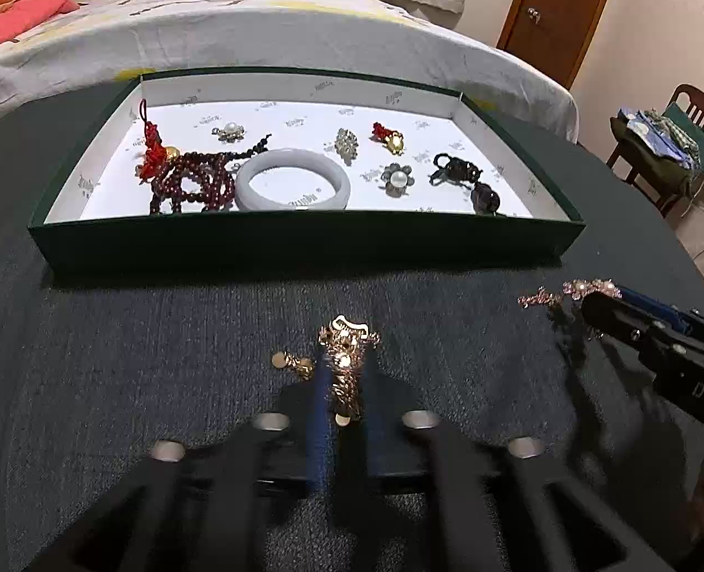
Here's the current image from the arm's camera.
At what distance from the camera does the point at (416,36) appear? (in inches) 16.4 inches
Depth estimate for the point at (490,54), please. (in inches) 17.6 inches
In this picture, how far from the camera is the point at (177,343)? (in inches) 5.0 inches
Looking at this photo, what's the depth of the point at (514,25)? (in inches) 58.2 inches
